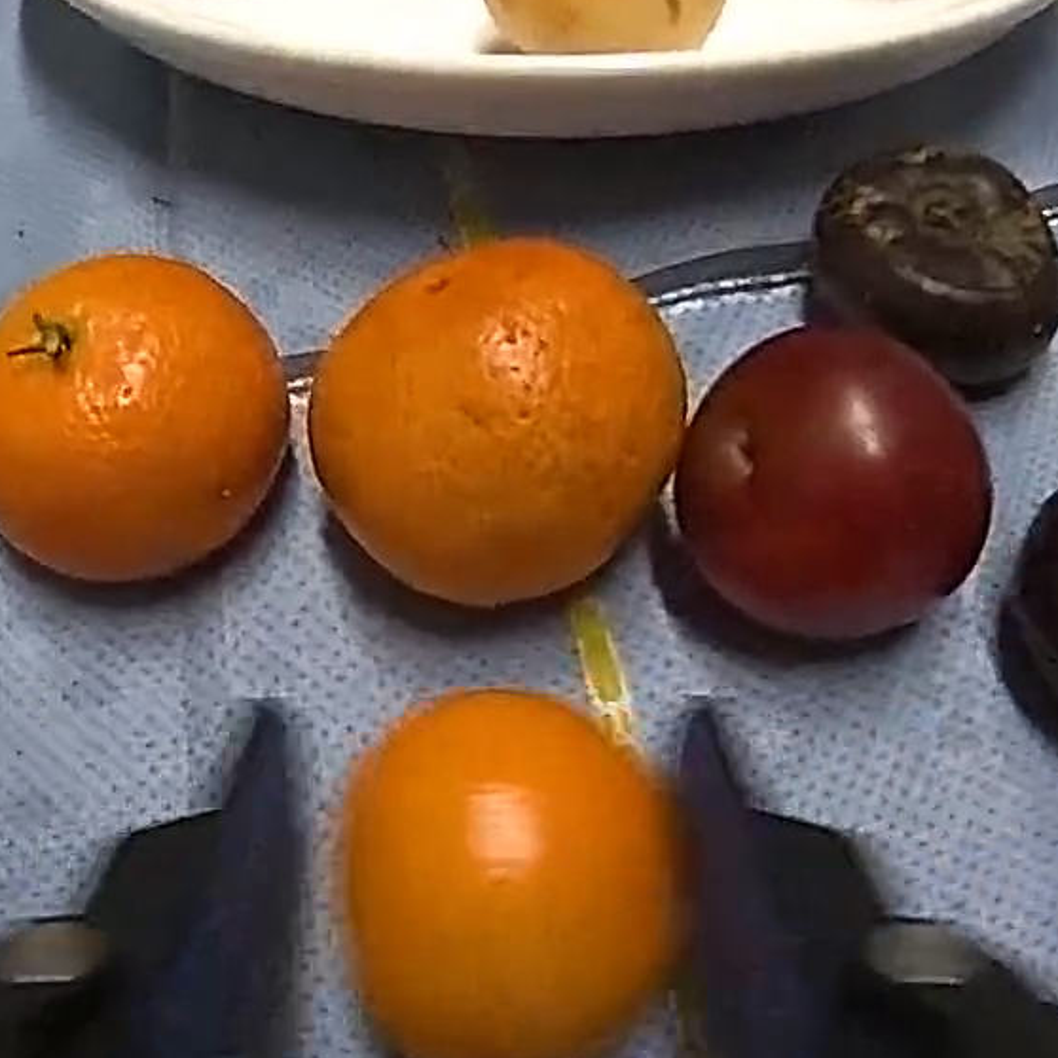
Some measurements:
Question: Going by the picture, should the mandarin at x=120, y=402 be shifted left or right to make it more off-centre?
Answer: Left

Question: A puck slides from the mandarin at x=120, y=402 horizontally toward the right border of the image. Will it go over the image's central vertical line?
Answer: Yes

